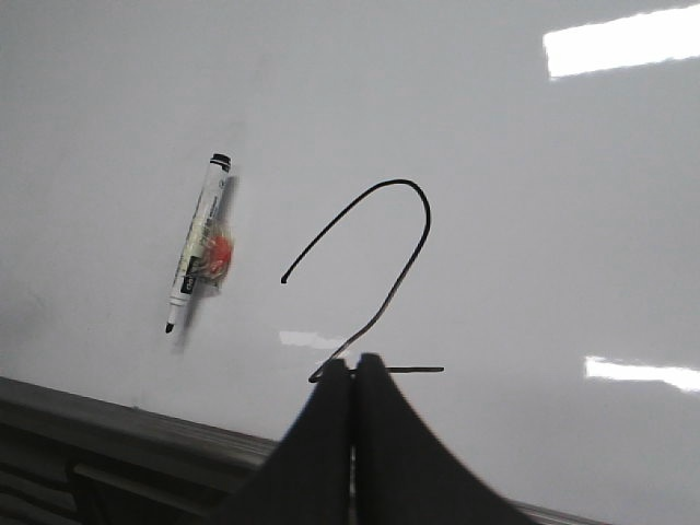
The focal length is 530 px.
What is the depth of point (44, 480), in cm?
58.2
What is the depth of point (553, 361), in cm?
28.6
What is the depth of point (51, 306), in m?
0.493
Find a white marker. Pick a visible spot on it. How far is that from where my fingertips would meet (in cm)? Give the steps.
Where the fingertips would meet: at (357, 396), depth ~ 11.7 cm
White marker: at (220, 164), depth ~ 39.9 cm
Ahead = object depth - fingertip depth = 39.9 - 11.7 = 28.2 cm
Right of the fingertips ~ -10.0 cm
Down from the fingertips ~ -9.6 cm
Distance = sqrt(ahead**2 + right**2 + down**2) = sqrt(28.2**2 + (-10.0)**2 + (-9.6)**2) = 31.4 cm
